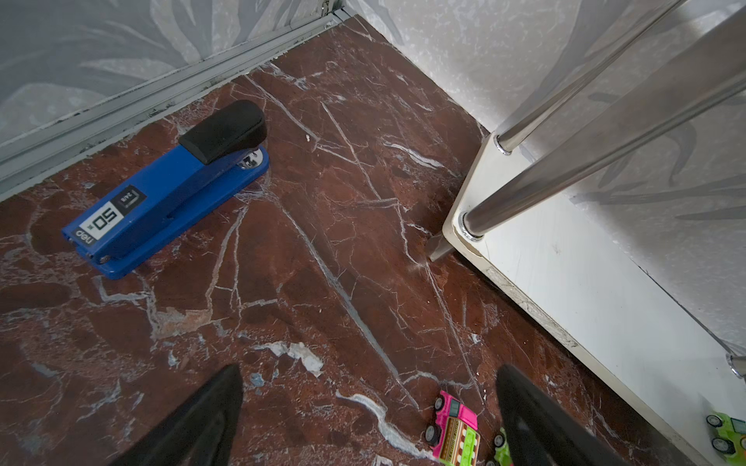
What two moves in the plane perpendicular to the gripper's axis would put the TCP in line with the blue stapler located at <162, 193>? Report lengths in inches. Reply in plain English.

Aligning the claw with the blue stapler located at <162, 193> in the end effector's frame takes 5.4 inches left and 1.2 inches up.

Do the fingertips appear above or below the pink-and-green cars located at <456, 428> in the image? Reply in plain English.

In the image, the fingertips are above the pink-and-green cars located at <456, 428>.

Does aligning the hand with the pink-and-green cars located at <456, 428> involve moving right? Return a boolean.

True

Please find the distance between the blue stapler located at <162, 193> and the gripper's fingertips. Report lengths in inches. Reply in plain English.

Straight-line range from the fingertips to the blue stapler located at <162, 193>: 6.9 inches.

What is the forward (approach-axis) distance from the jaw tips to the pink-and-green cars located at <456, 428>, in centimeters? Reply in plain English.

Moving straight along its axis, the tool tip reaches the level of the pink-and-green cars located at <456, 428> after 5.8 centimeters.

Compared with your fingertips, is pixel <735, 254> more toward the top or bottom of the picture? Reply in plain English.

Pixel <735, 254> is closer to the top edge than the fingertips.

